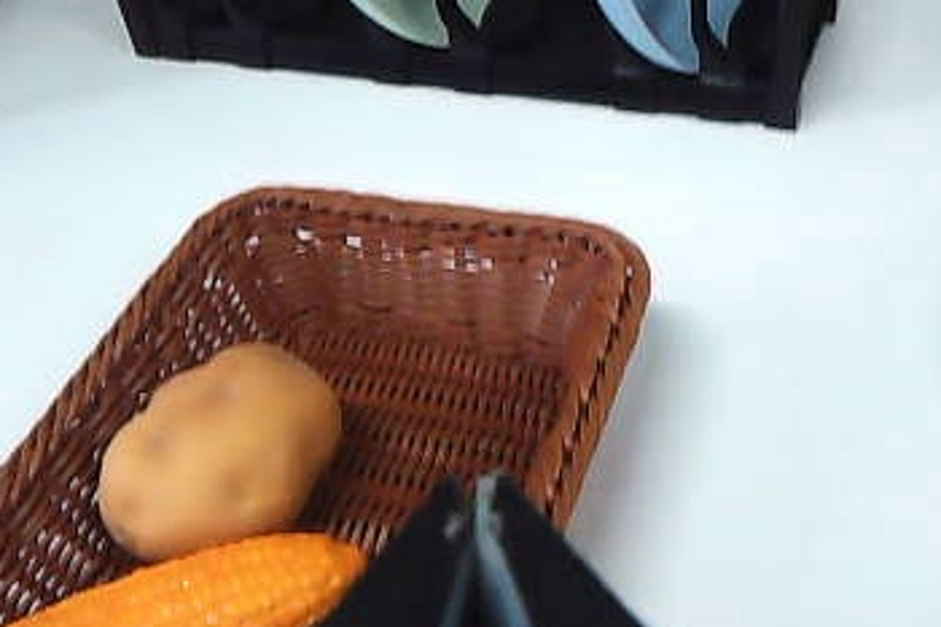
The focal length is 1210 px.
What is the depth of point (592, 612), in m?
0.098
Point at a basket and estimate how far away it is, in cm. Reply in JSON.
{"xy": [469, 332], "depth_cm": 49.3}
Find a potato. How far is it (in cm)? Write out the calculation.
Pixel: (224, 456)
Opposite edges: (100, 477), (340, 417)
Size in pixels = sqrt((340 - 100)^2 + (477 - 417)^2) = 247 px
Physical size ≈ 8.2 cm
Distance = focal length * physical size / size in pixels = 1210 * 8.2 / 247 = 40.2 cm
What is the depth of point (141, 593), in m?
0.372
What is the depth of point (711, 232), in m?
0.553
